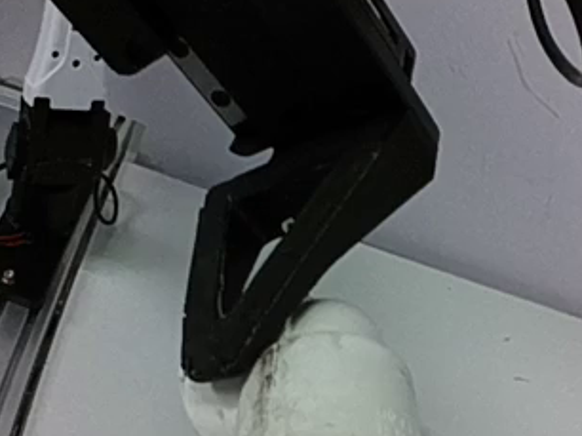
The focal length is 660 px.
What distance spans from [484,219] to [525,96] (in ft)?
0.587

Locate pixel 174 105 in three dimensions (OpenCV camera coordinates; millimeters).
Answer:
(-135, -128, 736)

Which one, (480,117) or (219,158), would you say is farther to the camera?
(219,158)

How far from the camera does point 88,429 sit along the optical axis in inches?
19.45

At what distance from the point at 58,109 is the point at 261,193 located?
376 mm

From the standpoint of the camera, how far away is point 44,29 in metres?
0.492

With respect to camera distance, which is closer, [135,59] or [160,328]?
[135,59]

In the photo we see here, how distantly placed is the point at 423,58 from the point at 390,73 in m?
0.561

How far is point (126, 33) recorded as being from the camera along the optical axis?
0.165 m

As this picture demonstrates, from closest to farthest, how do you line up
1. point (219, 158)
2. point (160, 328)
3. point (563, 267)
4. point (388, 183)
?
point (388, 183), point (160, 328), point (219, 158), point (563, 267)

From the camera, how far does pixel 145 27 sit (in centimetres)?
16.2

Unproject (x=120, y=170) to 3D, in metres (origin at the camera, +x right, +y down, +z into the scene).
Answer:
(-0.196, -0.055, 0.738)

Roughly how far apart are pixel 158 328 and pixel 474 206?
16.69 inches

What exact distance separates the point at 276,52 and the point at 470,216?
0.689 meters

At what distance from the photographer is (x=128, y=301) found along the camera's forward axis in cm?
61.1

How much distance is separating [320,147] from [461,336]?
639 millimetres

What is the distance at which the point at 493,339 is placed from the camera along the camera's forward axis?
0.777 metres

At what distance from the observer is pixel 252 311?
0.136m

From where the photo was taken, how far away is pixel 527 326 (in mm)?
825

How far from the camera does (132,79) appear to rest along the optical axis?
715 millimetres

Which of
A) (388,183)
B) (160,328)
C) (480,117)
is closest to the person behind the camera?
(388,183)

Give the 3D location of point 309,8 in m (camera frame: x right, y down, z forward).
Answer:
(0.003, -0.049, 0.149)

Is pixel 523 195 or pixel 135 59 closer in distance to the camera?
pixel 135 59
